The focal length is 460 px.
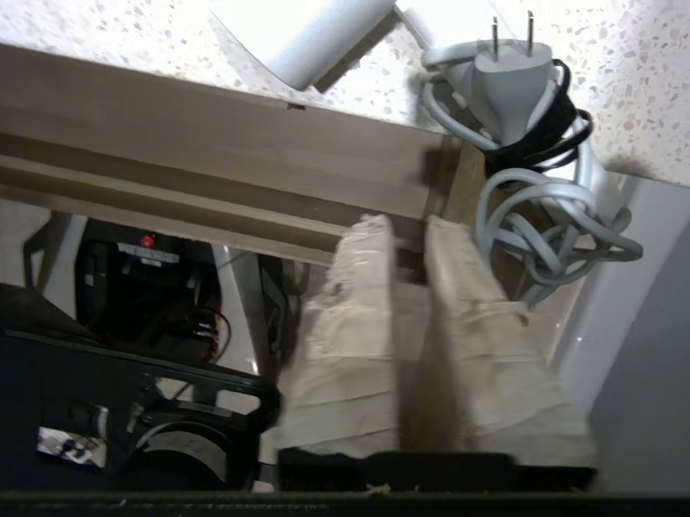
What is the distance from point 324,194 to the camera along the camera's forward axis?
88.9 centimetres

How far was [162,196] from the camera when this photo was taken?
0.81 m

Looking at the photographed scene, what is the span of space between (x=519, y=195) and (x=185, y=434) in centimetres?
29.2

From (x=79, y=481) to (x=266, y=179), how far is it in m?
0.60

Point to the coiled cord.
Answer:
[548, 222]

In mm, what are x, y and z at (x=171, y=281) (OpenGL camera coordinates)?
(-398, -51, -1085)

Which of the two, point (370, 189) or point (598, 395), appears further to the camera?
point (370, 189)

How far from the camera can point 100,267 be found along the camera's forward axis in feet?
3.55

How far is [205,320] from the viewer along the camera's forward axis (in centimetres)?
114.7

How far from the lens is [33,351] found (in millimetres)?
381

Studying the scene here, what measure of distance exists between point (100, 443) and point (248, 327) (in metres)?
0.64

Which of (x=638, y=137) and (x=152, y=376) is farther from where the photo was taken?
(x=152, y=376)

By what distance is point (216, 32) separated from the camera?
0.24 m

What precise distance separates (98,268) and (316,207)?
56.5 centimetres

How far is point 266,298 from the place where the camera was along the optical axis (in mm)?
1077

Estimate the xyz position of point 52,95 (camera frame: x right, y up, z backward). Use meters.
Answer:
(-0.534, 0.297, -0.868)

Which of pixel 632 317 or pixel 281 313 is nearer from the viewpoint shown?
pixel 632 317

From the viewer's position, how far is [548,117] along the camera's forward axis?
0.20 meters
